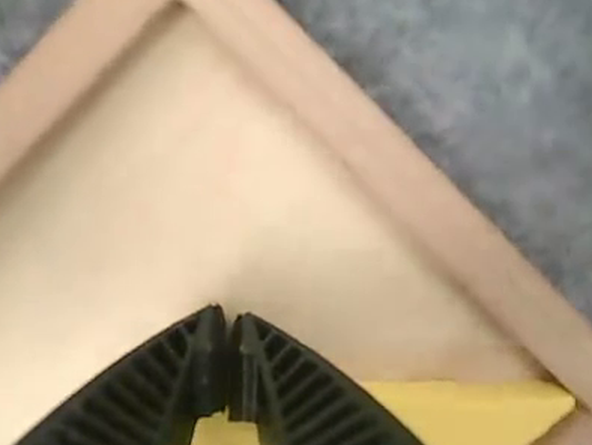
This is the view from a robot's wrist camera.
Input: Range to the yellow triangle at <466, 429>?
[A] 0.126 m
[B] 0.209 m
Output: A
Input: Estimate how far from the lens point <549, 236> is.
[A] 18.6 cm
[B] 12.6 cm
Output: B
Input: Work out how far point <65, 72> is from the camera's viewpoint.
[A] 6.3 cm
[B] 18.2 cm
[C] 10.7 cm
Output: C
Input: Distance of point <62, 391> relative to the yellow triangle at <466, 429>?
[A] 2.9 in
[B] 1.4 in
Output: A
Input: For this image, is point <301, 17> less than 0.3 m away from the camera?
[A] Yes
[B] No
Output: A
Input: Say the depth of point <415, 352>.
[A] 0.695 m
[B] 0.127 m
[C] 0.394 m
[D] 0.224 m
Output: B
